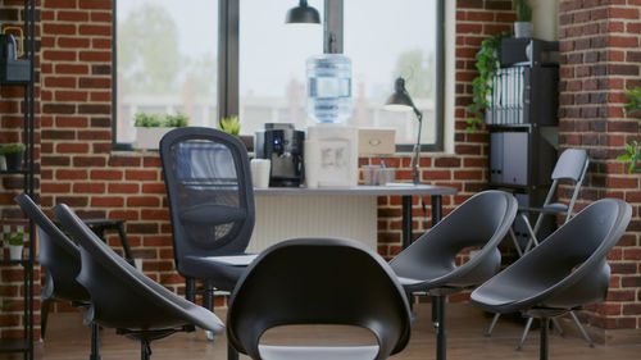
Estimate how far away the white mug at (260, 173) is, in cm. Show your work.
Opposite edges: (260, 158), (260, 189)
True size ~ 17.1 cm
Apparent size = 189 - 158 = 31 px
Focal length ~ 980 px
Depth = focal length * true size / apparent size = 980 * 17.1 / 31 = 540.6 cm
